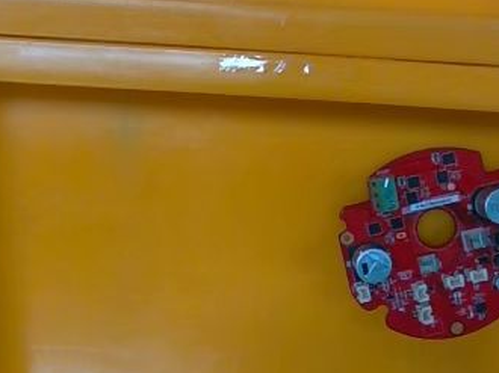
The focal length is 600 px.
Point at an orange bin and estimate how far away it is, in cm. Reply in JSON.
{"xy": [145, 85], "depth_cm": 20.8}
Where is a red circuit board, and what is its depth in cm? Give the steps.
Pixel: (469, 283)
Edges: (421, 151), (458, 336)
Size in the image = √((458 - 421)² + (336 - 151)²) = 189 px
True size ≈ 9.1 cm
Depth = focal length · true size / size in the image = 600 · 9.1 / 189 = 28.9 cm
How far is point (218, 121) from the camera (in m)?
0.273
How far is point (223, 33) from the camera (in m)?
0.201
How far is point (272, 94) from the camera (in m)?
0.208
